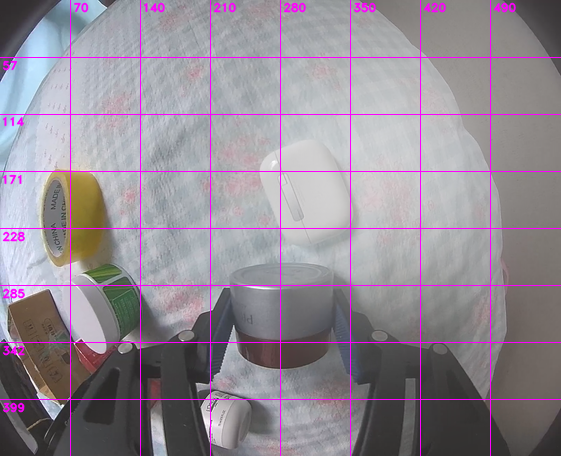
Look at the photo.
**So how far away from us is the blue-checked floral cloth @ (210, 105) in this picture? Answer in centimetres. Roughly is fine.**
~12 cm

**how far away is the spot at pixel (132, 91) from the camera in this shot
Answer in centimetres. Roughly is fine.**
~13 cm

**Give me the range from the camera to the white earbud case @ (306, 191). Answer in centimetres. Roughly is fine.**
~11 cm

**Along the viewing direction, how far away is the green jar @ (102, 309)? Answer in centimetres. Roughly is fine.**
~11 cm

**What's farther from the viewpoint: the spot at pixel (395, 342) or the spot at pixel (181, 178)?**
the spot at pixel (181, 178)

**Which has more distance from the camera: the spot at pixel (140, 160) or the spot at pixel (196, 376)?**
the spot at pixel (140, 160)

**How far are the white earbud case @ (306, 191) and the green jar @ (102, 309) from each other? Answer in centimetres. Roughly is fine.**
~16 cm

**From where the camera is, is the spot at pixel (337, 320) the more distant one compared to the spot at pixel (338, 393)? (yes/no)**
no

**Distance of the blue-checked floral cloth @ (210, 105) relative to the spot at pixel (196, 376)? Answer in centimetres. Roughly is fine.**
~16 cm

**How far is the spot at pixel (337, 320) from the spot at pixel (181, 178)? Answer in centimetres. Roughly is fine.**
~13 cm

